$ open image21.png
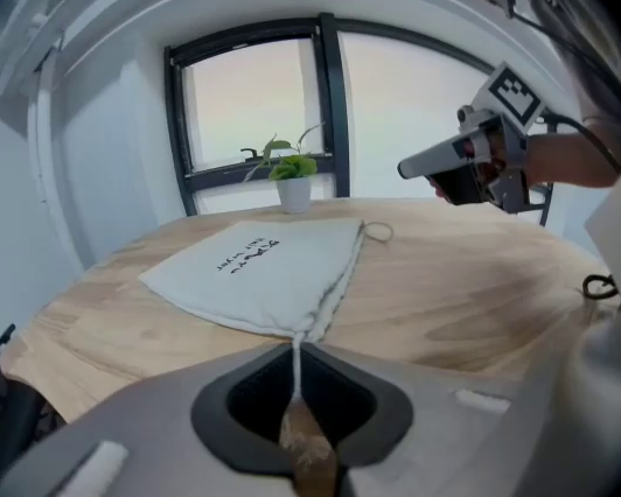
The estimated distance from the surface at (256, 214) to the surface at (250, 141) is 60.0 cm.
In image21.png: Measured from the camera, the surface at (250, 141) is 86.6 cm away.
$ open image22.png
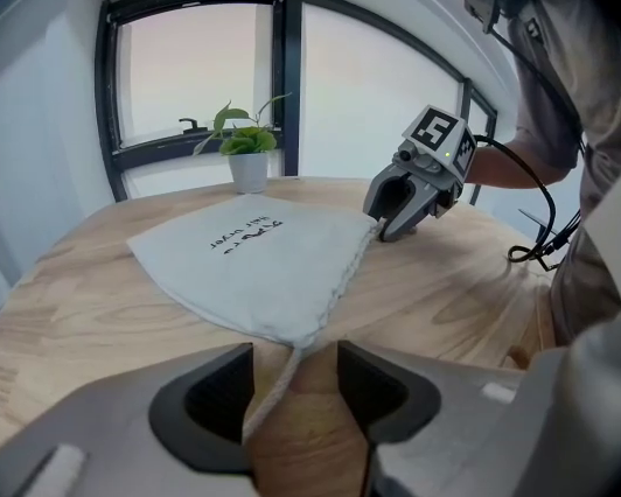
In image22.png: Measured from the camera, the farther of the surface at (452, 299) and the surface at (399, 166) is the surface at (399, 166).
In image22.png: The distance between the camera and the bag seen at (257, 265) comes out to 16.8 cm.
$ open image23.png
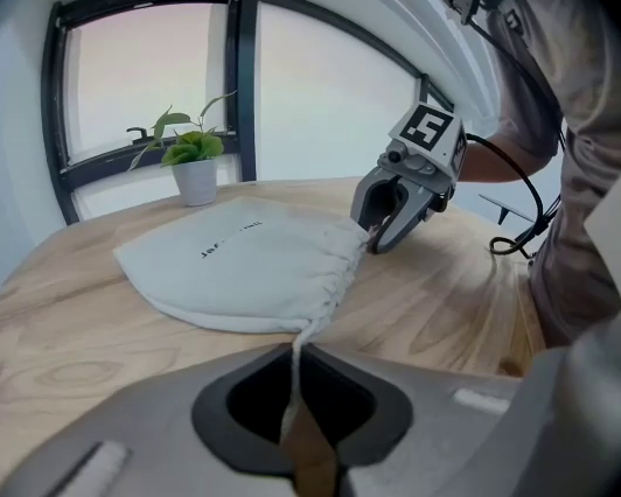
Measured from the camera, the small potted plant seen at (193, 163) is 29.2 cm away.
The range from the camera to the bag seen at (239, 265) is 16.3 cm.
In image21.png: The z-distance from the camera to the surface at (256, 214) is 54.9 cm.
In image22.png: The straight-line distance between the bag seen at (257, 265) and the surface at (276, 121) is 88.7 cm.
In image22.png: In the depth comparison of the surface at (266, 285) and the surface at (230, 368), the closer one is the surface at (230, 368).
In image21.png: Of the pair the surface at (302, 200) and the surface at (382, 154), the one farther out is the surface at (382, 154).
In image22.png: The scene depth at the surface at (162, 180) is 68.6 cm.
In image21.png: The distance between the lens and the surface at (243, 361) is 7.7 cm.
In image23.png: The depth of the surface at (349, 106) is 96.4 cm.
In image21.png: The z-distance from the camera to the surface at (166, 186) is 72.7 cm.
